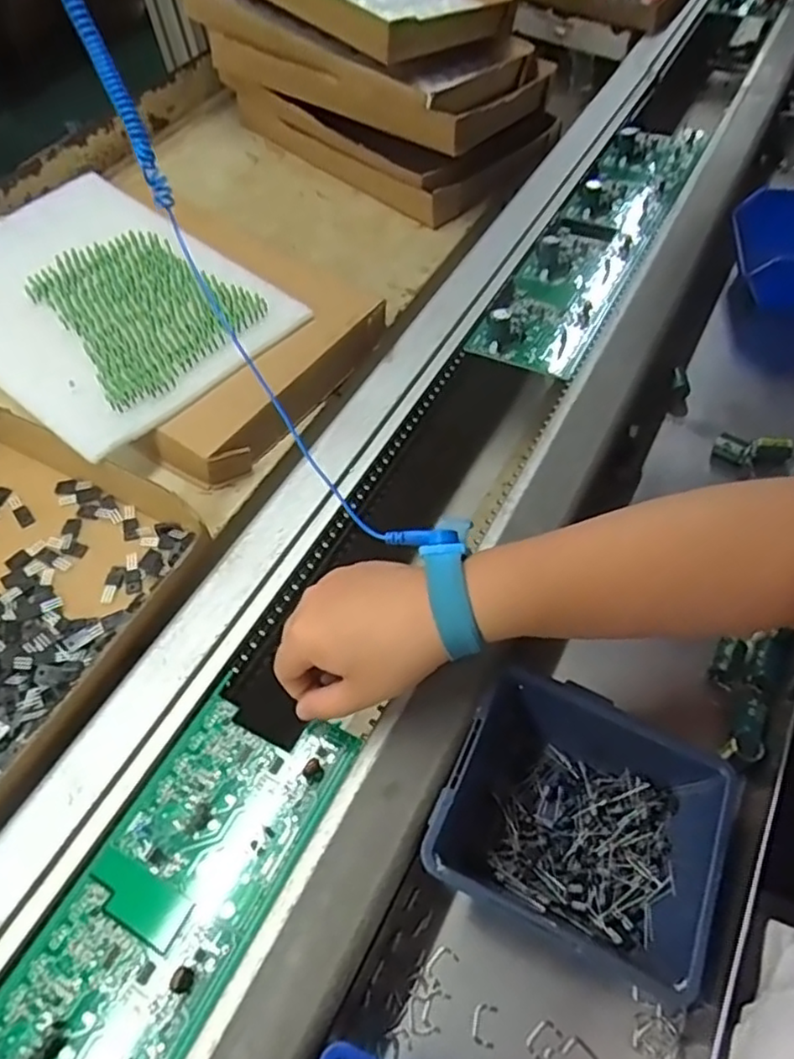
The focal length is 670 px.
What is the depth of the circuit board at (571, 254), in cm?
63.1
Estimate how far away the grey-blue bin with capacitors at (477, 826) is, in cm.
35.5
